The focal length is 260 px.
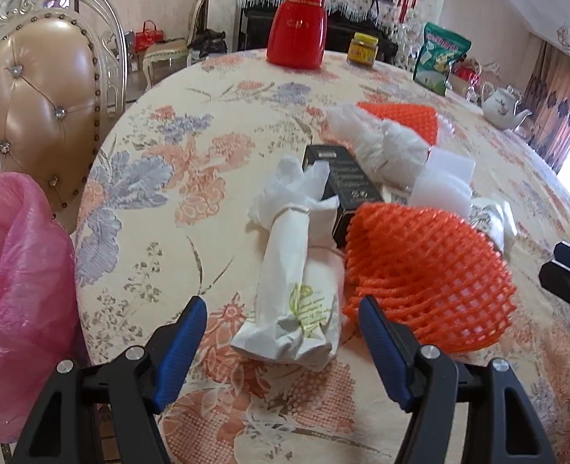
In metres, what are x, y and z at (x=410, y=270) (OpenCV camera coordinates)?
(0.072, 0.022, 0.139)

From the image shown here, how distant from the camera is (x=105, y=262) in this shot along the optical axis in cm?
15.9

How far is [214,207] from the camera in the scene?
209mm

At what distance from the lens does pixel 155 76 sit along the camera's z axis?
236.3 cm

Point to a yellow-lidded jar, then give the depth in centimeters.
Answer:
(363, 51), 63.3 centimeters

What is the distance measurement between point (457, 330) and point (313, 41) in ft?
2.011

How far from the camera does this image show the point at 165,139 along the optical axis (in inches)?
10.53

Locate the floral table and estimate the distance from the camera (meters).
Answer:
(216, 132), 0.288 meters

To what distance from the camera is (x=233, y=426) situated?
0.357 ft

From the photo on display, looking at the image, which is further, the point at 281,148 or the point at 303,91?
the point at 303,91

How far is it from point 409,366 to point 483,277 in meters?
0.091

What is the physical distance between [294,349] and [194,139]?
0.252 meters

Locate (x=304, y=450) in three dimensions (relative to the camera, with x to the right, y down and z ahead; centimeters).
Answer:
(1.1, 11.5, 10.4)

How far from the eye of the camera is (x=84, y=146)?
370mm

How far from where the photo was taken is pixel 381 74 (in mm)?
663

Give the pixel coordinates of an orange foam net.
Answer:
(421, 278)

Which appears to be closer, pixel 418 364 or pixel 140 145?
pixel 418 364

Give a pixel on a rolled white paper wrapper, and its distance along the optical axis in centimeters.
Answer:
(297, 291), 11.4 centimeters

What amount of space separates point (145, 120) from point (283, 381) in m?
0.341

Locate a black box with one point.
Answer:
(344,192)

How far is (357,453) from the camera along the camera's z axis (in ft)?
0.339

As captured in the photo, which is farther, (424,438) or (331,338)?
(331,338)

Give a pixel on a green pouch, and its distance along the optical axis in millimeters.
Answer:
(438, 57), 605 millimeters
